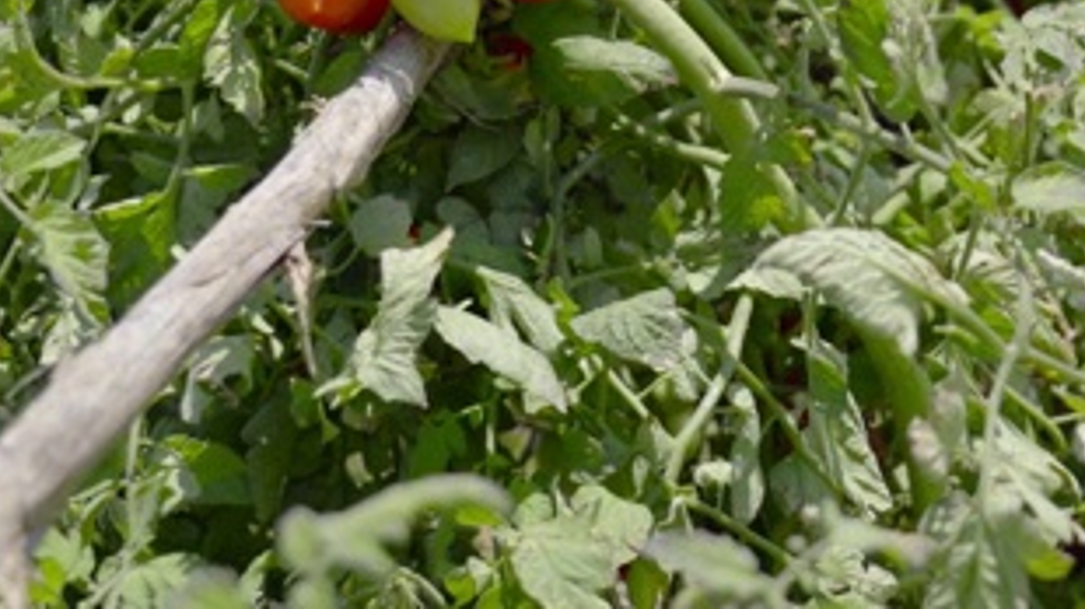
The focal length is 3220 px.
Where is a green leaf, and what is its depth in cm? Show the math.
Location: (383, 523)
Opposite edges: (278, 554), (505, 491)
Apparent size = √((505 − 278)² + (554 − 491)²) = 236 px
Real size ≈ 6.6 cm
Distance from the camera = focal length × real size / apparent size = 3220 × 6.6 / 236 = 90.1 cm
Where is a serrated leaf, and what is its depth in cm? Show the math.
Location: (855, 278)
Opposite edges: (761, 257), (964, 302)
Apparent size = √((964 − 761)² + (302 − 257)²) = 208 px
Real size ≈ 7.2 cm
Distance from the camera = focal length × real size / apparent size = 3220 × 7.2 / 208 = 111.5 cm
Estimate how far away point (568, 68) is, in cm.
124.2
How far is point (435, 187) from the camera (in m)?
1.287
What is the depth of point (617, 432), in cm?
124.5
